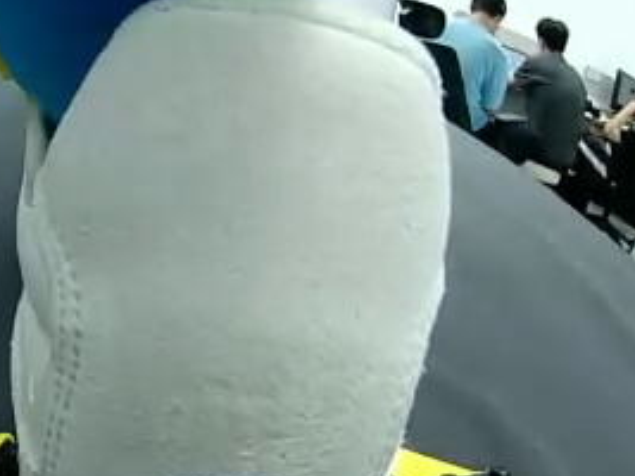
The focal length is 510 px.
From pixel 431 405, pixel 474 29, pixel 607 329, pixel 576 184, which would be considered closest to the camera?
pixel 431 405

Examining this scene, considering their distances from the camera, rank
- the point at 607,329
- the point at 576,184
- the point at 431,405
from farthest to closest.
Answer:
the point at 576,184, the point at 607,329, the point at 431,405

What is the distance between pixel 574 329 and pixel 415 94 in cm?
25.0

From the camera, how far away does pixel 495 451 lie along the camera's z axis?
16.5 cm

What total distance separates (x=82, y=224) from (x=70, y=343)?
1.6cm

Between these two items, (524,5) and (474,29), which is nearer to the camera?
(474,29)

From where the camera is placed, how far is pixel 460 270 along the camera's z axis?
29.1 cm

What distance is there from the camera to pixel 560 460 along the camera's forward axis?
0.167 m

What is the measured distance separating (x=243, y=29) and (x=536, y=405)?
19.7cm

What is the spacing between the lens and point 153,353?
0.057 m

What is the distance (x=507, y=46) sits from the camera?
324.3 centimetres

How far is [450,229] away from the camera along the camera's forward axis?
34.4cm

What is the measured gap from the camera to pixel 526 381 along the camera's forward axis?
208mm

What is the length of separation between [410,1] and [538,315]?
197.4 cm

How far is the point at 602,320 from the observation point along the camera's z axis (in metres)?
0.285

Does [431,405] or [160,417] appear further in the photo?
[431,405]

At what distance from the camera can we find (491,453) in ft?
0.537

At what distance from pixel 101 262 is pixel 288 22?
0.123 ft

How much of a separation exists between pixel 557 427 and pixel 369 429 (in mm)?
163

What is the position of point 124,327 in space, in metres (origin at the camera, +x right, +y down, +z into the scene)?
(-0.023, 0.011, 0.057)

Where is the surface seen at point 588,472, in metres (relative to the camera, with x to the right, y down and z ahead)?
(0.115, 0.088, 0.165)

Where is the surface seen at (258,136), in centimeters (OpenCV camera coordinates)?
(-0.7, -1.1, 5.6)

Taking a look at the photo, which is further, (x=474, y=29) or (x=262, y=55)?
(x=474, y=29)
